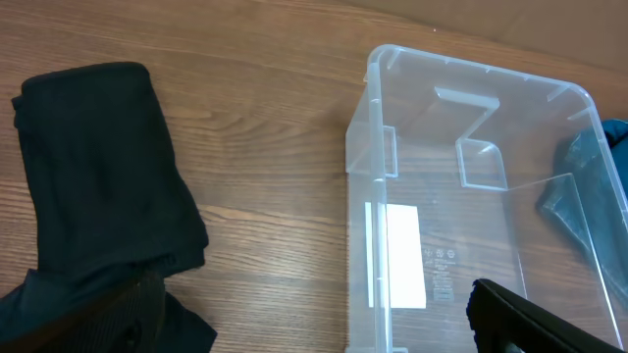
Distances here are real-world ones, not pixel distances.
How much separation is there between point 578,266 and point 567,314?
57 millimetres

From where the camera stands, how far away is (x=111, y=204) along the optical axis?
0.961 feet

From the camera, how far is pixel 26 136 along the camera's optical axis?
0.32 meters

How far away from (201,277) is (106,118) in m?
0.19

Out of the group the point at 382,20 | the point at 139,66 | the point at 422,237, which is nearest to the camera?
the point at 139,66

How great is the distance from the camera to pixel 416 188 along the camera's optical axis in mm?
432

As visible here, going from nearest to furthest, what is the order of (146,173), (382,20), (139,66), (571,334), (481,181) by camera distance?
1. (571,334)
2. (146,173)
3. (139,66)
4. (481,181)
5. (382,20)

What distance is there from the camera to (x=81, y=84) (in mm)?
320

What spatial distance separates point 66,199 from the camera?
292 mm

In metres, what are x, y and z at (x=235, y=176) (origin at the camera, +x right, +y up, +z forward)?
(-0.097, 0.001, 0.384)

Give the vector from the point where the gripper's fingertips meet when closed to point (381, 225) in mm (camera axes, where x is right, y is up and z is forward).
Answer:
(52, -4, 156)

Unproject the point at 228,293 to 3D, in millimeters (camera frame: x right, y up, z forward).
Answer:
(-93, -123, 334)

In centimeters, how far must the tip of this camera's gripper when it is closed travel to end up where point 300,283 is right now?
27.3

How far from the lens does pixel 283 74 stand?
45.5 centimetres

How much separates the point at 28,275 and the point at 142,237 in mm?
88

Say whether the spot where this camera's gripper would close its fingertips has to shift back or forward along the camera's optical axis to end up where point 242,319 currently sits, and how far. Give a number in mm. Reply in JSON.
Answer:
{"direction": "forward", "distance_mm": 233}

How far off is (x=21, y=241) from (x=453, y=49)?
65.0 cm

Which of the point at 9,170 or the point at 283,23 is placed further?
the point at 283,23

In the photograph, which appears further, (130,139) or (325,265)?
(325,265)

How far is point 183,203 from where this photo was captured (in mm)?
315

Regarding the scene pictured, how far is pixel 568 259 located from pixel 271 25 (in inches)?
19.85

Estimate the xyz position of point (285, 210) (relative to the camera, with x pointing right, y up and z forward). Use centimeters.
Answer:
(-3.7, -4.0, 38.1)

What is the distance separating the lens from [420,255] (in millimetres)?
397

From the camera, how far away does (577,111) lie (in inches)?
14.64

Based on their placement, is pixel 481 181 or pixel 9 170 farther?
pixel 481 181

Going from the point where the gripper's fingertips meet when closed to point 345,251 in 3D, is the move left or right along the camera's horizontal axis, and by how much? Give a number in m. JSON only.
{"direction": "right", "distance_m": 0.036}

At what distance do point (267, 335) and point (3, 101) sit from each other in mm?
394
